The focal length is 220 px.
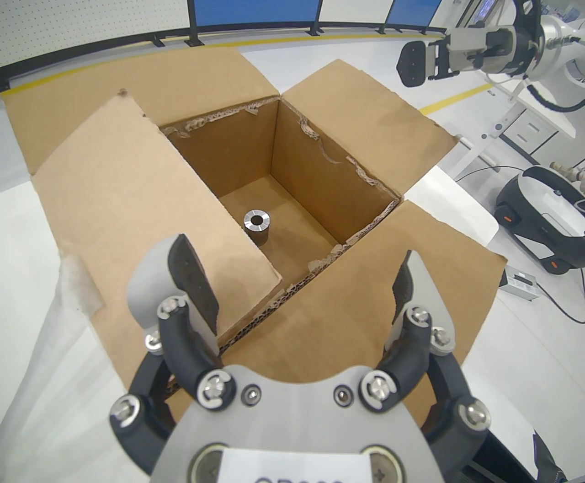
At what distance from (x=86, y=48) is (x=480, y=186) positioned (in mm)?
3100

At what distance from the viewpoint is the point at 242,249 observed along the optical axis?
0.146m

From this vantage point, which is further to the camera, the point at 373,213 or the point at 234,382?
the point at 373,213

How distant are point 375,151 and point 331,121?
75 millimetres

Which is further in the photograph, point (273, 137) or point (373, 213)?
point (273, 137)

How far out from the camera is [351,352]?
0.154m

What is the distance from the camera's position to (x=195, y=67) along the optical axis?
0.284 meters

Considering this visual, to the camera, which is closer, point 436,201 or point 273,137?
point 273,137

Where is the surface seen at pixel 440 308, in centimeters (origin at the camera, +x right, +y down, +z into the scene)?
(5.9, 2.8, 8.9)

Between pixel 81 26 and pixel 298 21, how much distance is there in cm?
198.3

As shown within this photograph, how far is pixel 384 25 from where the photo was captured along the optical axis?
2839 mm

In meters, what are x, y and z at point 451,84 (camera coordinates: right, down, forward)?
(1.938, -1.982, 2.585)

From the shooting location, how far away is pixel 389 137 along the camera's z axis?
0.286m

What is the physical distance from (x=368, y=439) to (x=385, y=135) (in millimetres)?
320

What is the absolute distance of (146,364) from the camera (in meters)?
0.076

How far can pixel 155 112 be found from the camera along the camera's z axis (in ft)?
0.780

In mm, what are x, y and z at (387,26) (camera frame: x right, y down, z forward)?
(1291, -3097, 2917)

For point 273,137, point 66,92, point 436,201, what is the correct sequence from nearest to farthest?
point 66,92 < point 273,137 < point 436,201

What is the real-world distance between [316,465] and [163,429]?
0.050m

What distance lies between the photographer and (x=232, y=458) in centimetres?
4.7

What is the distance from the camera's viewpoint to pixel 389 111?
0.298 meters

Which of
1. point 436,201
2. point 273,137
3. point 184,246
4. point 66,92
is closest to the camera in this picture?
point 184,246

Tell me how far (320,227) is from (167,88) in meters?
0.298
